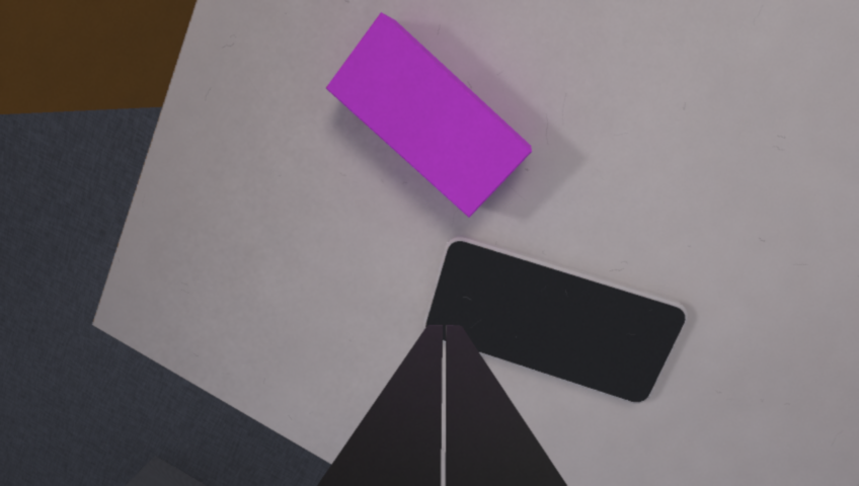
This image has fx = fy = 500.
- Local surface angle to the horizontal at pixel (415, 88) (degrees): 0
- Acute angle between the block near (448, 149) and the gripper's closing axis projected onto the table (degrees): 41
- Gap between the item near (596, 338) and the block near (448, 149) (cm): 2.1
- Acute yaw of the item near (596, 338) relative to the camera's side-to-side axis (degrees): 15
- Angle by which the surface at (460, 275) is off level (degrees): 0
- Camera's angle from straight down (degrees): 20
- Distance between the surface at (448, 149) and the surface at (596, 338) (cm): 15.8
